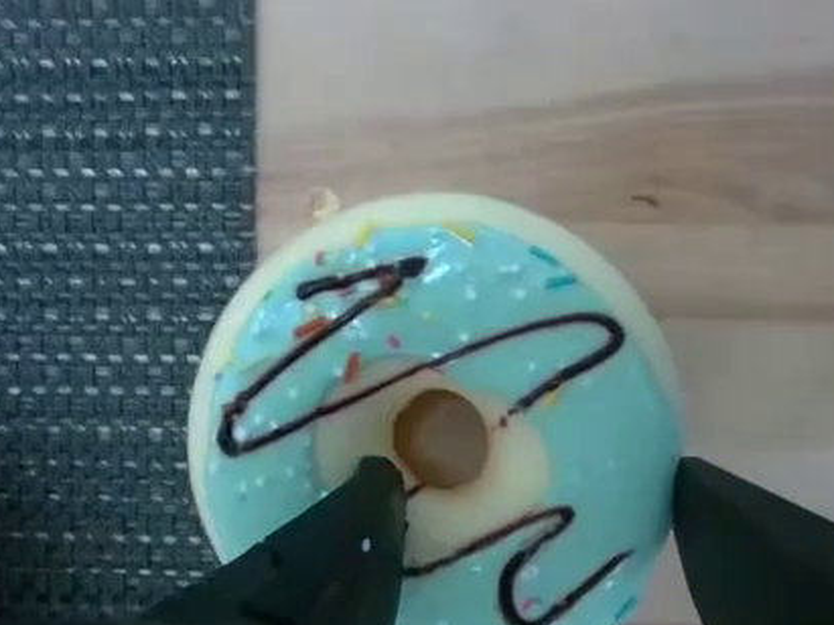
1. Side offset from my fingertips to the light blue donut at (x=433, y=439)?
18 millimetres left
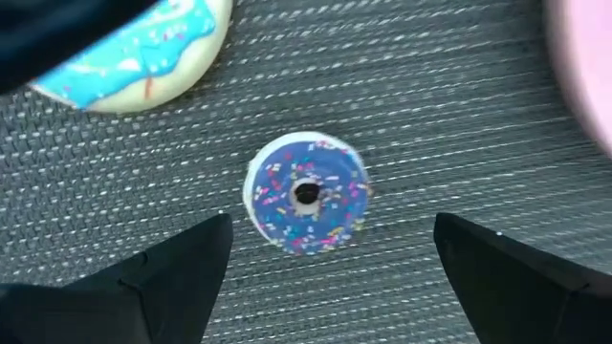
2. Side offset from my fingertips to the large light-blue donut at (x=135, y=48)?
61 millimetres left
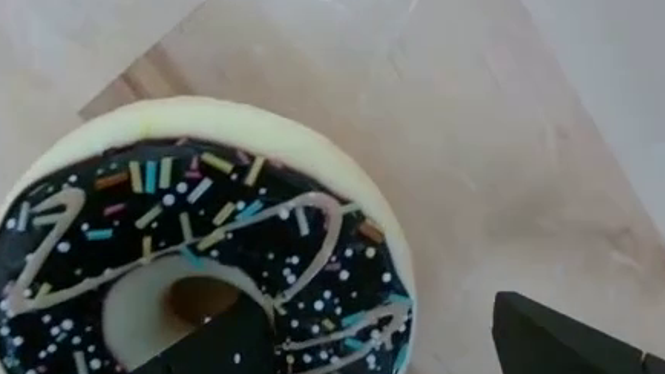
3. Side offset from my fingertips to the brown-iced donut at (x=207, y=301)?
37 millimetres left
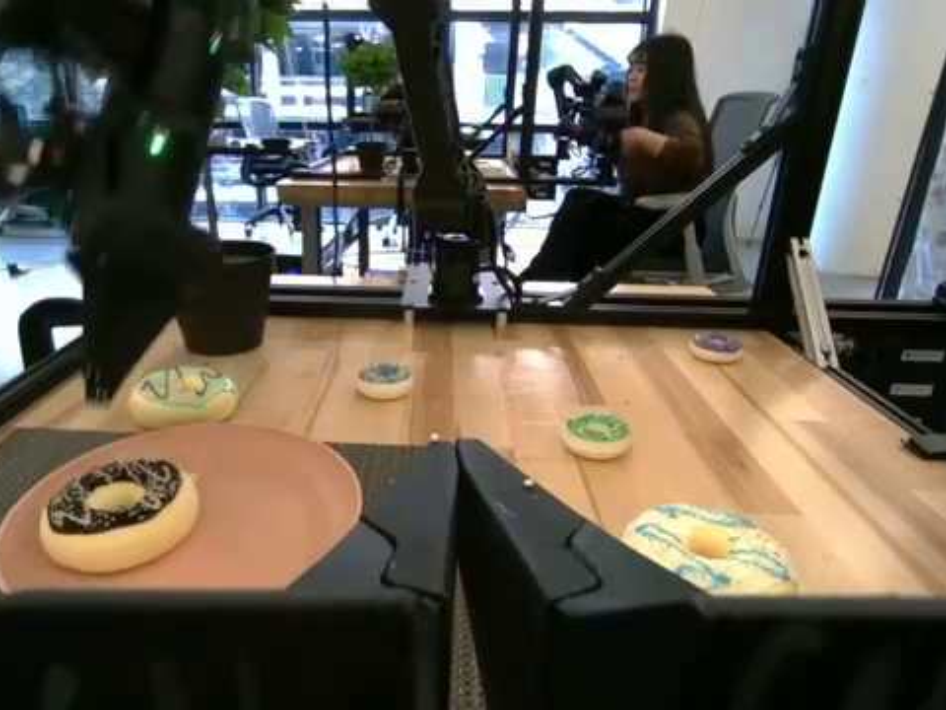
4. Side offset from my fingertips to the plate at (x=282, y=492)?
86 millimetres left
